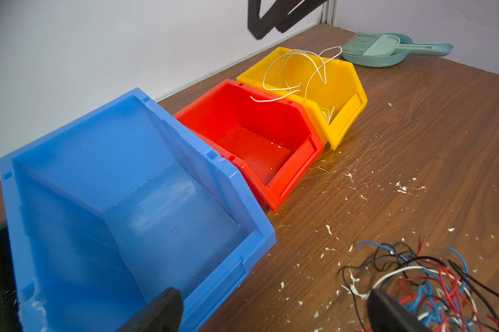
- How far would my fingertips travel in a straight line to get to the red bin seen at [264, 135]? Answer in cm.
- 27.8 centimeters
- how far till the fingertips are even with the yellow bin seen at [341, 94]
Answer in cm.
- 30.6 centimeters
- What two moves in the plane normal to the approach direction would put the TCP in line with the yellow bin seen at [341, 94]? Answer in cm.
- 12.3 centimeters right, 6.3 centimeters up
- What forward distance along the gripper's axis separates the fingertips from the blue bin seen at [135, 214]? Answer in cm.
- 16.6 centimeters
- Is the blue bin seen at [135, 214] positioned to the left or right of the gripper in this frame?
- left
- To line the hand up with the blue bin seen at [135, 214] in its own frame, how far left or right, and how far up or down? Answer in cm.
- 19.4 centimeters left, 7.5 centimeters down
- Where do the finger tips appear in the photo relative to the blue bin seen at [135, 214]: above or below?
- below
